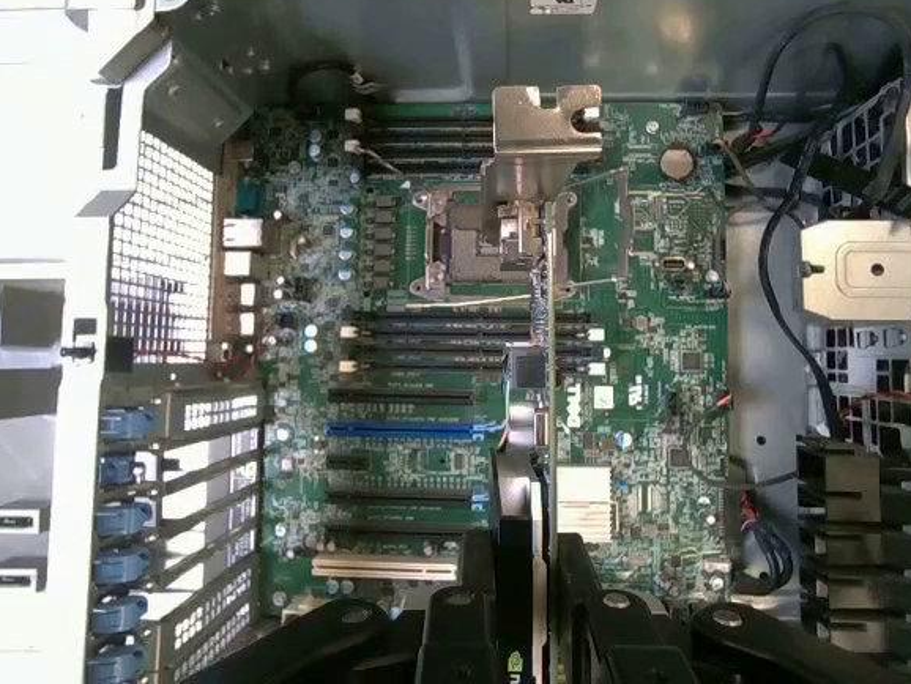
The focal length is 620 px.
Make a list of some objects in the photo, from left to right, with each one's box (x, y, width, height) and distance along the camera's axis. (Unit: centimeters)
1. green computer motherboard: [240, 102, 488, 513], 37.7 cm
2. black cable: [287, 60, 80, 46], 35.8 cm
3. black cable: [725, 183, 96, 23], 38.5 cm
4. black cable: [758, 120, 87, 320], 32.7 cm

